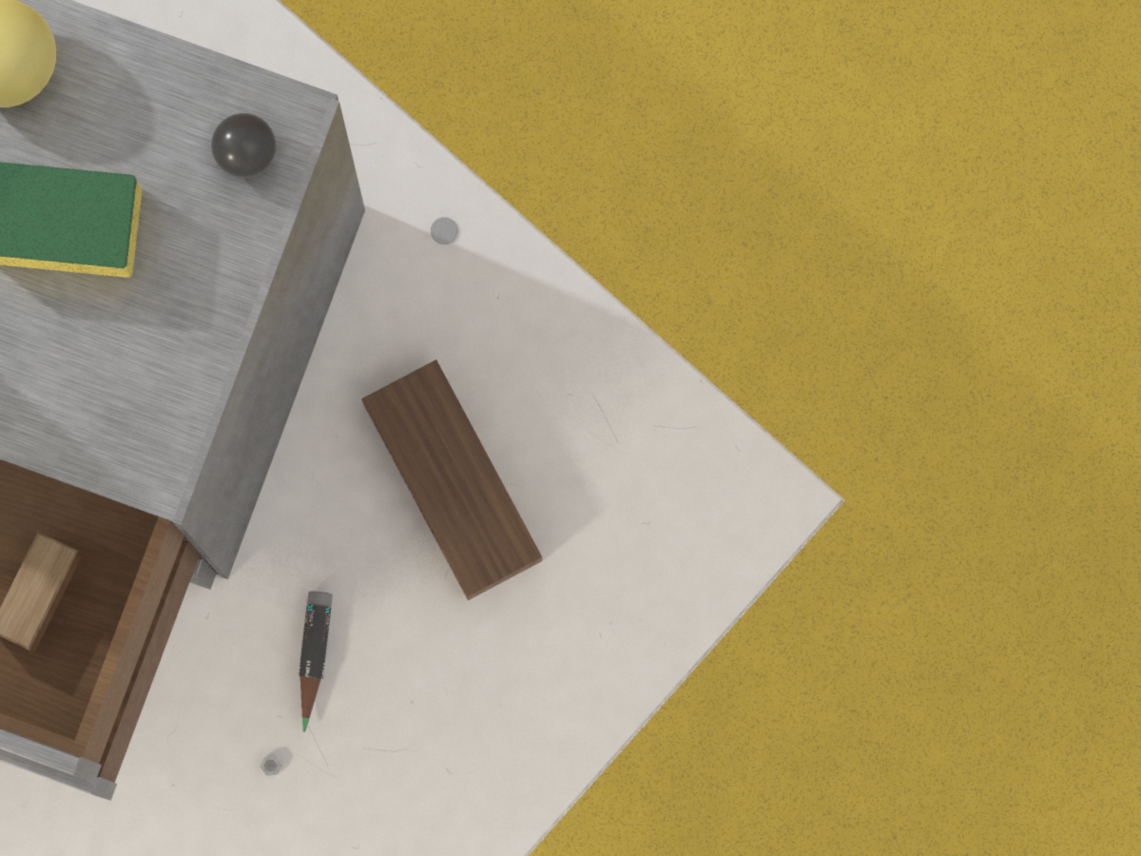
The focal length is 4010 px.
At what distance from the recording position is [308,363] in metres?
2.830

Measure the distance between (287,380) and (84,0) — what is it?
0.337 m

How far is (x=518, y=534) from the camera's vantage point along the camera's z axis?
2784mm

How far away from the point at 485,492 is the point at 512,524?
2.9 centimetres

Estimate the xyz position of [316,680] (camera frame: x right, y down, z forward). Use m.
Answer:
(-0.177, 0.176, 2.788)

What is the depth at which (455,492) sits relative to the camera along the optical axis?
278.8cm

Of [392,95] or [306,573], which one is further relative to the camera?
[392,95]

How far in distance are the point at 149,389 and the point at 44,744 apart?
0.225 m

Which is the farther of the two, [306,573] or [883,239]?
[883,239]

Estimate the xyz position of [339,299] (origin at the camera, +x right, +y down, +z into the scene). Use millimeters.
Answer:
(-163, -91, 2836)

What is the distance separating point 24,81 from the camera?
2.421 metres

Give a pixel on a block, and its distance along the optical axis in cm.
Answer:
[37, 591], 252.6 cm

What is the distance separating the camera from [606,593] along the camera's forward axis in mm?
2811

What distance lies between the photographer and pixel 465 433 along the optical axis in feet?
9.163

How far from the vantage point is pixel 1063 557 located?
3.711 meters

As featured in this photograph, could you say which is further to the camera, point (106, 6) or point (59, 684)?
point (106, 6)

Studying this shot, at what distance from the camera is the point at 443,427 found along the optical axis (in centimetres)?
279.3

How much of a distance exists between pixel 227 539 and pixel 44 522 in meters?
0.192
